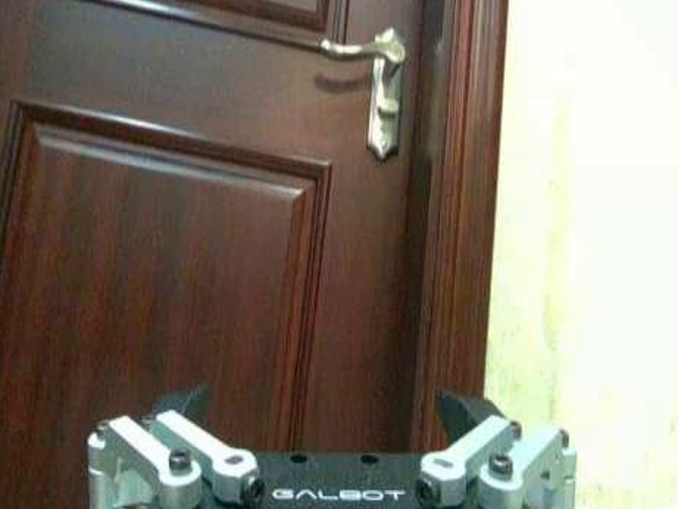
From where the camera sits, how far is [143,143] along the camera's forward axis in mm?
638

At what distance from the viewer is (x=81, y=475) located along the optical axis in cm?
59.1

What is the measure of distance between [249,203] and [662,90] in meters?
0.556

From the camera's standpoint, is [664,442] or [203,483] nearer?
[203,483]

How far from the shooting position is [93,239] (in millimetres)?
617

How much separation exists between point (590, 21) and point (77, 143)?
0.700 m

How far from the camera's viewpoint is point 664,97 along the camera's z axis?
2.139 ft

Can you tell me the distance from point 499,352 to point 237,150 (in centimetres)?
39.1

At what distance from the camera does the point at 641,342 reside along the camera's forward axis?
23.95 inches

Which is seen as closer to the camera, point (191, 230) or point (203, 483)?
point (203, 483)

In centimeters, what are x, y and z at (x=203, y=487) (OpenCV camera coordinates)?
(-3.9, 5.0, 13.6)

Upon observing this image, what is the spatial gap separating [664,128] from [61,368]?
81.8cm

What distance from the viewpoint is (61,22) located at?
638 mm

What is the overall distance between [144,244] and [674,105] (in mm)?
712

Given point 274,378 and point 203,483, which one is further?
point 274,378

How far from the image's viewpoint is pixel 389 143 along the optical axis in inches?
26.82

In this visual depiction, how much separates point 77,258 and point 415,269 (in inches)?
17.62

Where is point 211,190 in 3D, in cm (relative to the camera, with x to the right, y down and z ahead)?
(-17.8, -6.7, 64.8)

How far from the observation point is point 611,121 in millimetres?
637

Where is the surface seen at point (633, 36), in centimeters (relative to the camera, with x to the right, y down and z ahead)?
(38.6, -21.7, 65.6)

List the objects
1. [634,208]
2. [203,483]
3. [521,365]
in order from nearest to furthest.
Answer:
[203,483] < [521,365] < [634,208]

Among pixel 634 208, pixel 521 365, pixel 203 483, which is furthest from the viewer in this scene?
pixel 634 208

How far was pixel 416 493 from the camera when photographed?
0.431 ft
